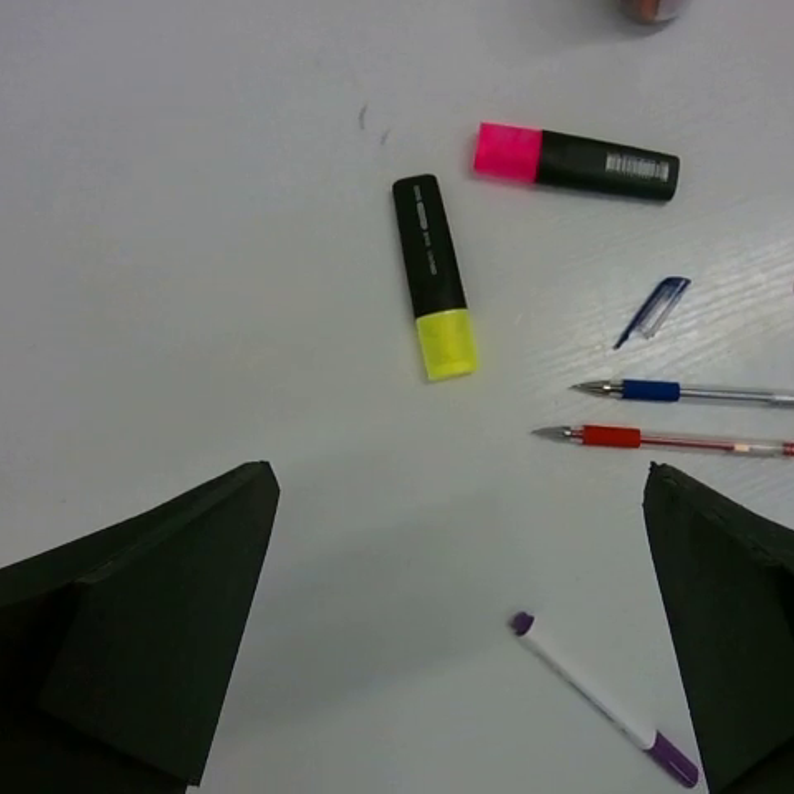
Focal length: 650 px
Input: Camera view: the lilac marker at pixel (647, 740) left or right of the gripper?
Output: Right.
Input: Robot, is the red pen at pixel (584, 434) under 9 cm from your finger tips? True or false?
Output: False.
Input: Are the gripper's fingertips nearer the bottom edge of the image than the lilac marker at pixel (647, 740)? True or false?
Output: False.
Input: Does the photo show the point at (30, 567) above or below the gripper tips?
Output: Below.
